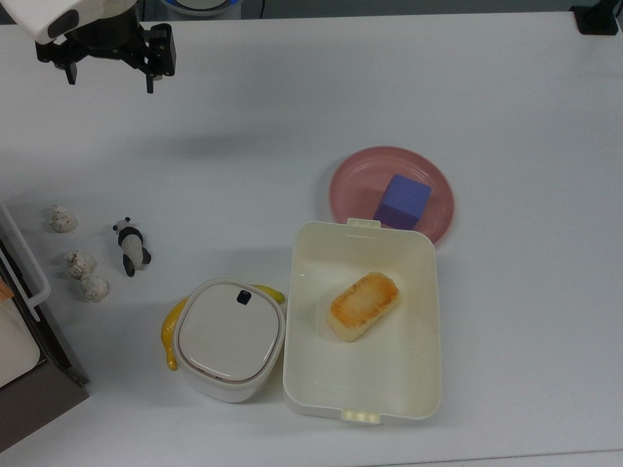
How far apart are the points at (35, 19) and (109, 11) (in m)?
0.069
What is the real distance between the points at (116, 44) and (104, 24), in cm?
3.4
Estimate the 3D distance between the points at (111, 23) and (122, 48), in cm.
6.8
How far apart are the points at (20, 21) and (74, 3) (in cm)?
5.0
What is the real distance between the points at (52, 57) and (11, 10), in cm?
15.5
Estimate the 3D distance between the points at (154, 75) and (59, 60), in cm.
10.6
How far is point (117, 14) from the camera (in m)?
0.553
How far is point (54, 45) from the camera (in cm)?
65.5
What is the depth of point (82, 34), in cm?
57.1
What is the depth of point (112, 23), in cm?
55.8
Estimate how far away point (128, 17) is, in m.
0.570
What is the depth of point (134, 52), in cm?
65.6
